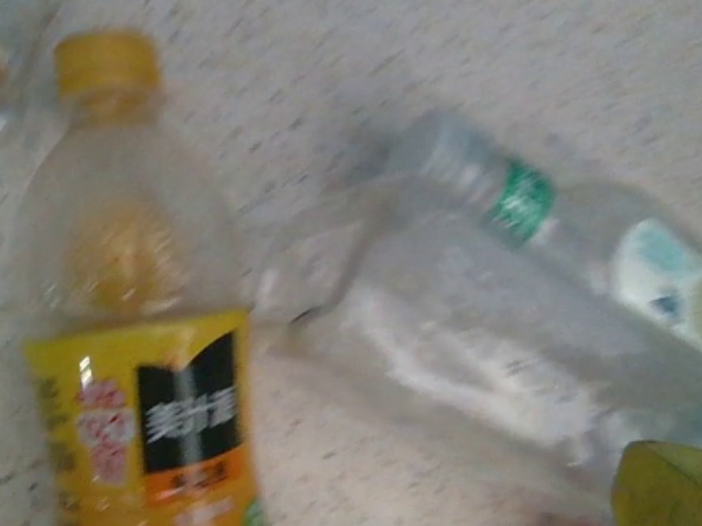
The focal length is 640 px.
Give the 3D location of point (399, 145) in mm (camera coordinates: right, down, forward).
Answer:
(17, -43, 232)

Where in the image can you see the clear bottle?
[504,337]

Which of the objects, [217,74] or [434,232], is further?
[217,74]

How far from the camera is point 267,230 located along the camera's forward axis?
0.753 ft

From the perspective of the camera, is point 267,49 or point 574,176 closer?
point 267,49

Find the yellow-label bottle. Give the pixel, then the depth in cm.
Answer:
(137,386), 15.0 cm

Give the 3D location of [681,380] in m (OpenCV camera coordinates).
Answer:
(0.119, 0.042, 0.242)

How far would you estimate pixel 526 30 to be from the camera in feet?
0.941

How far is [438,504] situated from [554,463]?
0.050 m

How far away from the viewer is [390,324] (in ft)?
0.629

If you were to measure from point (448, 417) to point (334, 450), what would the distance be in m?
0.048

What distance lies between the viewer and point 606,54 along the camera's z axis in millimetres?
306

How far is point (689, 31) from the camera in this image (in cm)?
33.1

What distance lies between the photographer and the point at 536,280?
8.62 inches

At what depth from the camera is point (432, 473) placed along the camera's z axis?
0.253 meters

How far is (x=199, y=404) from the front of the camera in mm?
158

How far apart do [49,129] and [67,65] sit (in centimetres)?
4.3

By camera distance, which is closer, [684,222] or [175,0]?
[175,0]

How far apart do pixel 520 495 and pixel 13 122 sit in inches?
9.41
